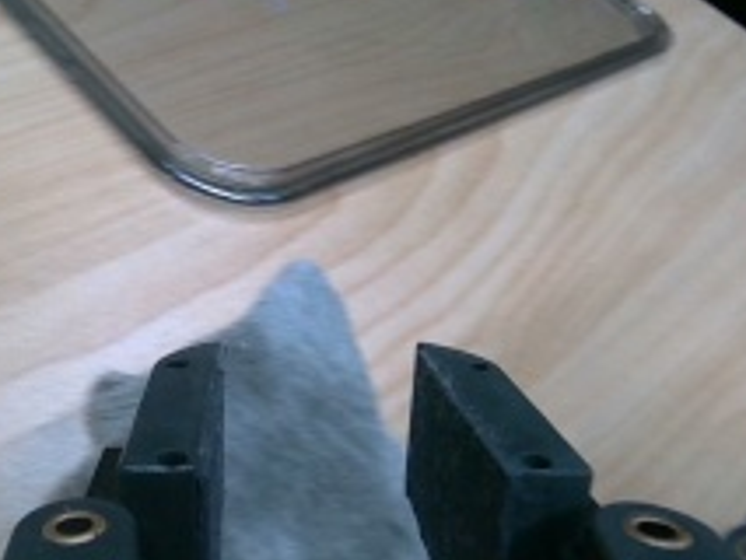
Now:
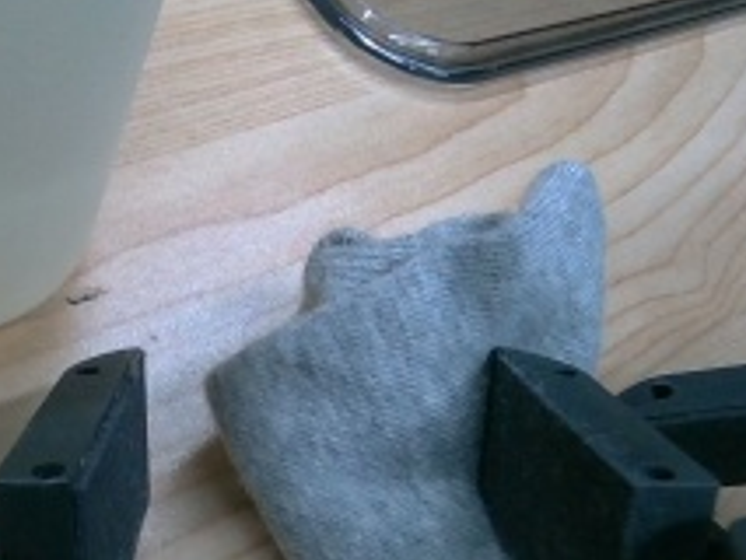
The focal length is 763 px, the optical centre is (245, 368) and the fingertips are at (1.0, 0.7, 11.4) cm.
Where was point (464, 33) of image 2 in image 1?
[278, 159]
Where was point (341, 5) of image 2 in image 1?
[163, 149]
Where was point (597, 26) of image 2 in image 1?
[399, 138]
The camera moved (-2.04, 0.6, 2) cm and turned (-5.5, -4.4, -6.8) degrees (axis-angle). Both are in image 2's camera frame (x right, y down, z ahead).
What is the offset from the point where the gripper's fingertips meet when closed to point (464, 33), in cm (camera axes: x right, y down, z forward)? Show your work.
Match in image 1: (278, 159)
Lens distortion: small
With the camera's turn undone = (278, 159) rotated by (5.5, 4.4, 6.8) degrees = (369, 85)
Parallax in x = 369 - 464 = -95 px
Pixels from centre = 369 - 245 = 124 px
Depth = (focal length · move right - pixels from centre · move ahead) / parallax = (763 · (-2.04) - 124 · 2) / (-95) = (-1556.52 - 248) / (-95) = -1804.52 / (-95) = 19.0 cm
Right of the camera = (x - centre x) · depth / focal length = (464 - 245) · 19.0 / 763 = 5.5 cm
Down from the camera = (y - centre y) · depth / focal length = (33 - 368) · 19.0 / 763 = -8.3 cm
Offset = (right, down, depth) - fingertips = (5.5, -8.3, 19.0) - (1.0, 0.7, 11.4) = (4.5, -9.0, 7.6) cm
If I closed now, would that point be between the fingertips? no
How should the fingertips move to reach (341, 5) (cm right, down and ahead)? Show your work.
Match in image 1: (163, 149)
Lens distortion: small
With the camera's turn undone = (163, 149) rotated by (5.5, 4.4, 6.8) degrees = (252, 63)
Parallax in x = 252 - 341 = -89 px
Pixels from centre = 252 - 245 = 7 px
Depth = (focal length · move right - pixels from centre · move ahead) / parallax = (763 · (-2.04) - 7 · 2) / (-89) = (-1556.52 - 14) / (-89) = -1570.52 / (-89) = 17.6 cm
Right of the camera = (x - centre x) · depth / focal length = (341 - 245) · 17.6 / 763 = 2.2 cm
Down from the camera = (y - centre y) · depth / focal length = (5 - 368) · 17.6 / 763 = -8.4 cm
Offset = (right, down, depth) - fingertips = (2.2, -8.4, 17.6) - (1.0, 0.7, 11.4) = (1.2, -9.1, 6.2) cm
If I closed now, would that point be between the fingertips? no
